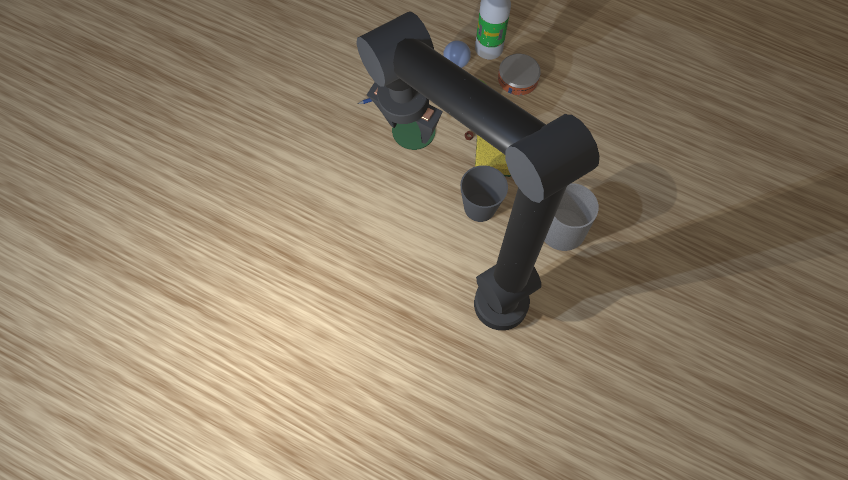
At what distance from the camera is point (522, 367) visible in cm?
137.0

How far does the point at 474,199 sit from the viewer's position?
1.494 meters

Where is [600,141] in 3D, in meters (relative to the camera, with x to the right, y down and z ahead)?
(0.356, -0.199, 1.556)

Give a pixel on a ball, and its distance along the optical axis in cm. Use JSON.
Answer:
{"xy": [457, 53], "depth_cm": 157.0}

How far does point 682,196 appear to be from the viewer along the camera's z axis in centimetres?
151.0

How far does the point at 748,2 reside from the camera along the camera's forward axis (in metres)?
1.703

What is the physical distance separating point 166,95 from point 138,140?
0.114 m

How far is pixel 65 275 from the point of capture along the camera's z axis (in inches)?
55.94

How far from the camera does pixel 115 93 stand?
1.578 metres

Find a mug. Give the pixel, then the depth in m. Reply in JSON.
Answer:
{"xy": [573, 214], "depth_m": 1.486}

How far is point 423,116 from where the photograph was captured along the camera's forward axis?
4.015ft

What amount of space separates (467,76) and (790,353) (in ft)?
2.751

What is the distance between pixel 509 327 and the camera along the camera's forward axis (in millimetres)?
1379

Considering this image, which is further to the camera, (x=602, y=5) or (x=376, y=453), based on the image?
(x=602, y=5)

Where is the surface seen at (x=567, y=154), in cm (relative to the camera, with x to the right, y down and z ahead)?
(16.3, -9.7, 87.6)

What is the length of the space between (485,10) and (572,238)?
0.480 m

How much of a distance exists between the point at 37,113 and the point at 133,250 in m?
0.380

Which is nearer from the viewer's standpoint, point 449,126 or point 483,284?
point 483,284

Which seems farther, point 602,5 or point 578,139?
point 602,5
